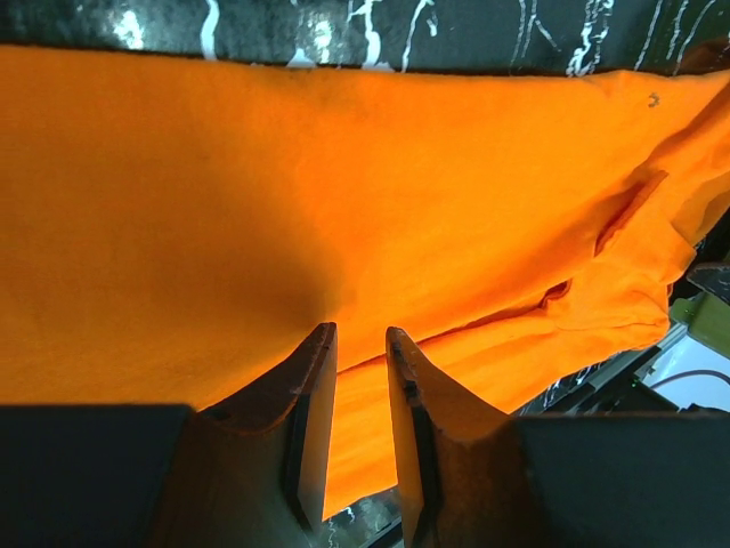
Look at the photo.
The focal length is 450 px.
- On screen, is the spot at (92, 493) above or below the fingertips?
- below
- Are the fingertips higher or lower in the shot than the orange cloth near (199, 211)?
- lower
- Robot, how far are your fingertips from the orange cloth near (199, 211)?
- approximately 68 millimetres
